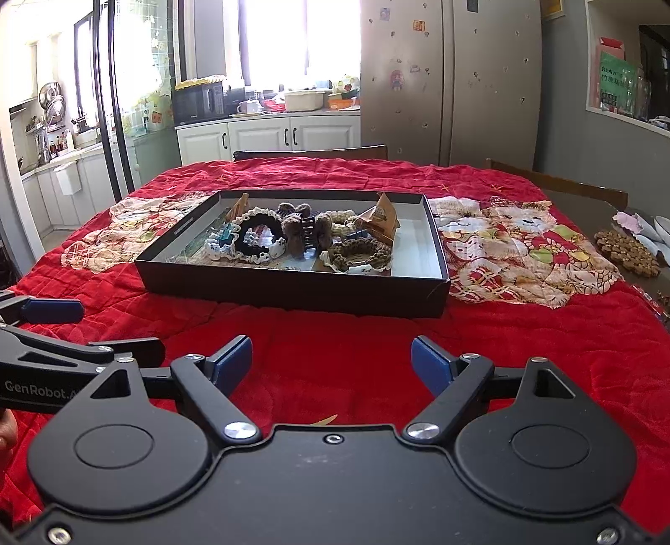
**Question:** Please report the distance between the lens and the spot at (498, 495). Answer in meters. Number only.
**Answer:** 0.034

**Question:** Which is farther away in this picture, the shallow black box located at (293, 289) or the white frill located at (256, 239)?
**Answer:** white frill

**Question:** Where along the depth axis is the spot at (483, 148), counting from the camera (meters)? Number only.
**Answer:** 1.327

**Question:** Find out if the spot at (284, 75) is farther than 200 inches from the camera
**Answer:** no

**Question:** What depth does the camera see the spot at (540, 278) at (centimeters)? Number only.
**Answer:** 30.7

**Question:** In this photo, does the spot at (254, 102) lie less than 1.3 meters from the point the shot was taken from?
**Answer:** no

